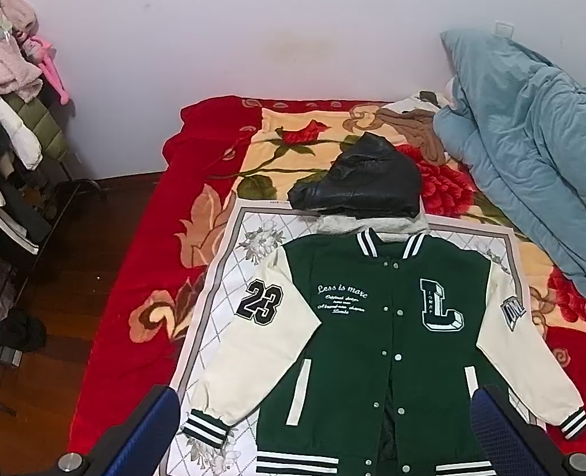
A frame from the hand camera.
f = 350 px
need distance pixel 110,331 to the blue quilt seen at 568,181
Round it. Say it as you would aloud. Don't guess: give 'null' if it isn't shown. One hundred ninety-four centimetres.
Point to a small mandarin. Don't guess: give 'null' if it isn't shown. null
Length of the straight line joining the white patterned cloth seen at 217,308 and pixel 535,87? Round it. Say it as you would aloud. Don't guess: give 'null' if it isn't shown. One hundred seventy-one centimetres.
